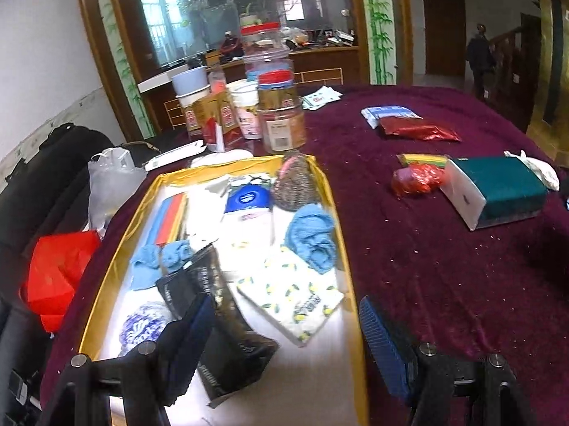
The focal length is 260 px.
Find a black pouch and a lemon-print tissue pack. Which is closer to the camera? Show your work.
Black pouch: pixel (234, 357), depth ≈ 15.6 cm
Lemon-print tissue pack: pixel (299, 297), depth ≈ 19.0 cm
Depths: 15.6 < 19.0
Closer to the camera: black pouch
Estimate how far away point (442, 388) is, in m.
0.051
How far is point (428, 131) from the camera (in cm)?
39.4
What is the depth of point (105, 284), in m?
0.204
